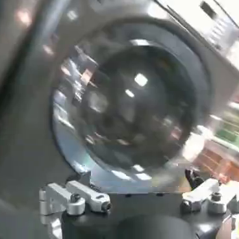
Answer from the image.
From the lens, the spot at (147,24) is about 64.6cm away.
A string stretched from the spot at (113,87) to the spot at (109,43) would measure 13.6cm.
From the lens, the spot at (53,96) is about 61.3cm away.
A straight line from the spot at (53,96) to the spot at (147,24) would be 35.4cm long.
Taking depth into account, the spot at (123,33) and the spot at (173,32) are 15.9cm apart.
The depth of the spot at (123,33) is 64.5cm.
The camera sees the spot at (109,43) at a depth of 64.7cm.
The camera is separated from the spot at (113,87) by 69.5cm.
